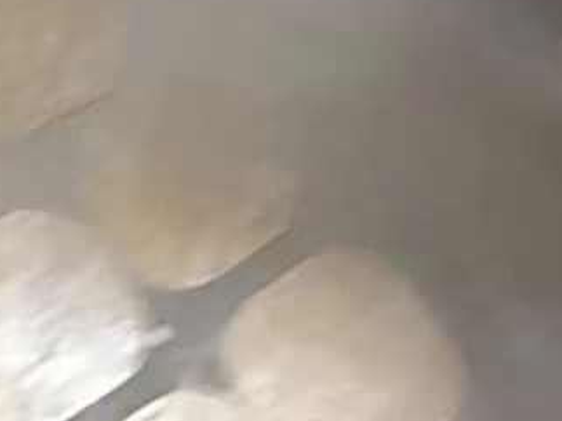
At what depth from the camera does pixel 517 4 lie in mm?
553

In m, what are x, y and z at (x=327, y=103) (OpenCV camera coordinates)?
(0.019, -0.043, 0.543)

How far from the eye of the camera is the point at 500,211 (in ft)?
1.744

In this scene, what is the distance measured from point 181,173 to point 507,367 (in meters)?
0.149

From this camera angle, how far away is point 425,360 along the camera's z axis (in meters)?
0.524

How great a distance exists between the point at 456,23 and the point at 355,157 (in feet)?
0.234

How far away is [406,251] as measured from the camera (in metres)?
0.531

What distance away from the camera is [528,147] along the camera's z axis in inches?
21.14

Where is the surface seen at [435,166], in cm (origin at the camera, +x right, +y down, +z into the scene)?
(6.1, -1.8, 53.6)

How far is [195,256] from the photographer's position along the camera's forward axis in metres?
0.535

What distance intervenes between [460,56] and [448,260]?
8.3 centimetres

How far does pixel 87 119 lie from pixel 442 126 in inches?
5.60

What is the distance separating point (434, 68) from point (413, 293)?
91mm

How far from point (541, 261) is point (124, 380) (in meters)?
0.168

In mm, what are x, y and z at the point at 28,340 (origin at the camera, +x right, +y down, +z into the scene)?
(-98, 51, 535)

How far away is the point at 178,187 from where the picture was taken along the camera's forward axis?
54.0 centimetres

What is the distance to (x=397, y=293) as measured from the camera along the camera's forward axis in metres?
0.529

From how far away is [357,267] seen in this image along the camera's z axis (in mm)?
530
